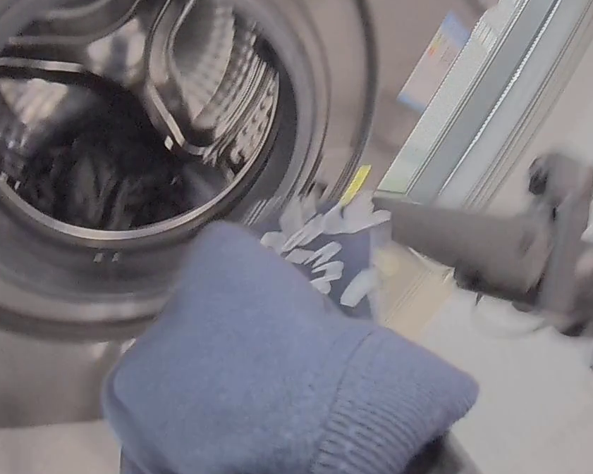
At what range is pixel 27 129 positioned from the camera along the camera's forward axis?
467 mm

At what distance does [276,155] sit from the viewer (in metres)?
0.385

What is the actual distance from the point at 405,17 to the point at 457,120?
188.3cm

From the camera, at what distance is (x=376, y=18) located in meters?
0.289

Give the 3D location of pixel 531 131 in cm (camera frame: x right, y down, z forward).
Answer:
(148.7, -62.3, 196.3)

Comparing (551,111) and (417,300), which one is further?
(551,111)

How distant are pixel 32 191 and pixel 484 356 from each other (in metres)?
1.298

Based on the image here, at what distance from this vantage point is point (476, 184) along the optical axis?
1.976 m

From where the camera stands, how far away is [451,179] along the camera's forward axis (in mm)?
2062

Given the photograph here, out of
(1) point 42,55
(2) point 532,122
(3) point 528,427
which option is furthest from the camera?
(2) point 532,122

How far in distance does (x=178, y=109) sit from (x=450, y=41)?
0.431m

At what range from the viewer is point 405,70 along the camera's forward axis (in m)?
0.351

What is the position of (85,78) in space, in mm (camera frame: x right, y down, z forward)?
(-310, -210, 461)

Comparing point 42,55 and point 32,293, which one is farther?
point 42,55

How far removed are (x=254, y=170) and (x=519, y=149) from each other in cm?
222.3

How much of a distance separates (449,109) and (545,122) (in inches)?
30.27

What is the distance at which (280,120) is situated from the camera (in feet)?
1.190

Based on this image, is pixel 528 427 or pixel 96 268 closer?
pixel 96 268

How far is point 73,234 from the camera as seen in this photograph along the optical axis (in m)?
0.374

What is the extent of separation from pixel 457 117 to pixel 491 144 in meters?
0.259

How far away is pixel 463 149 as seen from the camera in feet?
6.366

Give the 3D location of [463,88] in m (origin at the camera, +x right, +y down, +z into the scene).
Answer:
(0.949, -0.827, 1.828)

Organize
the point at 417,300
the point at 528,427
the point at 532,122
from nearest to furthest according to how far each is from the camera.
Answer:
1. the point at 417,300
2. the point at 528,427
3. the point at 532,122
